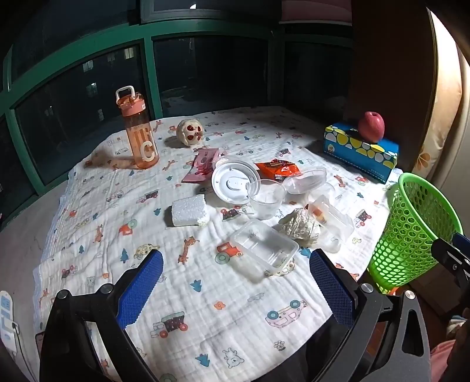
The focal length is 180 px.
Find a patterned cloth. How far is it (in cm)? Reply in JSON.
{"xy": [213, 320], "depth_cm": 19.1}
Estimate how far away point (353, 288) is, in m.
0.063
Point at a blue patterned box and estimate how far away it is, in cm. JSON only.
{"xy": [343, 143], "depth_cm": 41.4}
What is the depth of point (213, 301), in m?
0.212
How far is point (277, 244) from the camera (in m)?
0.273
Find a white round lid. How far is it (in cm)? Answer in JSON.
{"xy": [232, 177], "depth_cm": 36.7}
